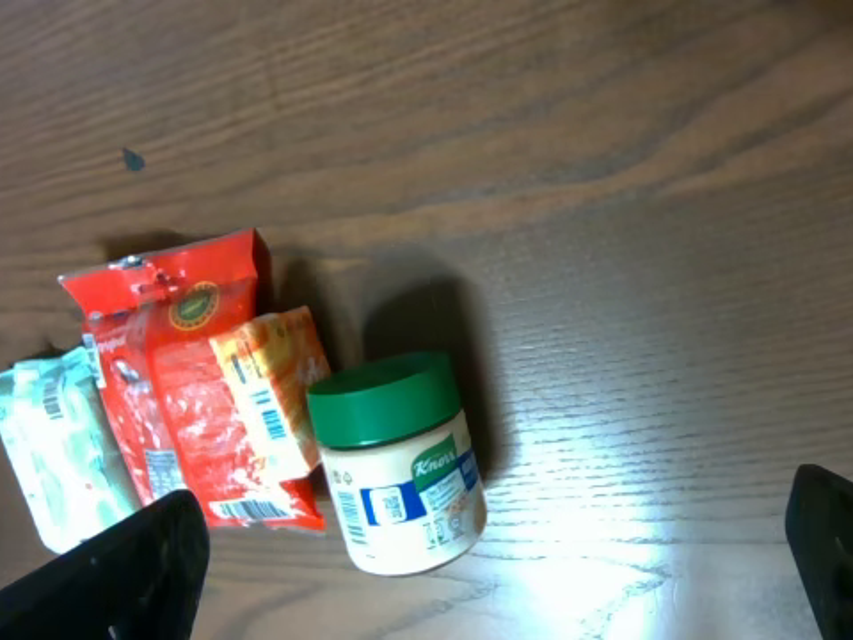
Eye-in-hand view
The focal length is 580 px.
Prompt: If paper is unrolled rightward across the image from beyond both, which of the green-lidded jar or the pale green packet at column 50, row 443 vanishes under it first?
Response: The pale green packet

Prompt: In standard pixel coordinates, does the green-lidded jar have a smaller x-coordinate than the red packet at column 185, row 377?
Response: No

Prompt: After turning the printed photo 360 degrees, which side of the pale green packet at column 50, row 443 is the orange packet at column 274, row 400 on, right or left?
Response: Right

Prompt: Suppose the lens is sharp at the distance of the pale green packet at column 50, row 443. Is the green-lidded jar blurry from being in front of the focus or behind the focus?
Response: In front of the focus

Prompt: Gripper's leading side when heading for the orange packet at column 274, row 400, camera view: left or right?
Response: Left

